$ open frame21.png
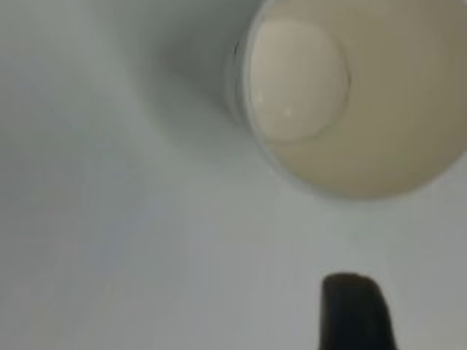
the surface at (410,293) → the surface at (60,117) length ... 0.190 m.
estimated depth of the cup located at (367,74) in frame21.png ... 0.400 m.
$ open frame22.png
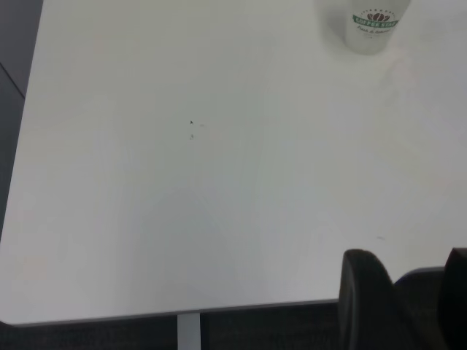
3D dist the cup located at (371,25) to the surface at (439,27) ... 0.137 m.
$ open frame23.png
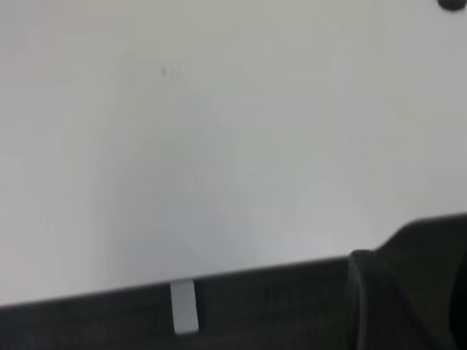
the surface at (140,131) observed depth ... 0.514 m.
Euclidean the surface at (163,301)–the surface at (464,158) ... 0.933 m.
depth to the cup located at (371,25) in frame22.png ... 0.563 m.
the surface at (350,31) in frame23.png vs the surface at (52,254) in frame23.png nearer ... The surface at (52,254) in frame23.png.
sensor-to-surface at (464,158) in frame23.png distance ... 0.491 m.
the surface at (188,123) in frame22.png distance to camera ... 0.565 m.
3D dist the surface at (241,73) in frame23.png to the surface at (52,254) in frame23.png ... 0.276 m.
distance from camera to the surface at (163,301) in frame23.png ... 1.248 m.
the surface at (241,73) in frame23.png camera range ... 0.534 m.
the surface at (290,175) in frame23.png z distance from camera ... 0.491 m.
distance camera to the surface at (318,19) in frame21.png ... 0.414 m.
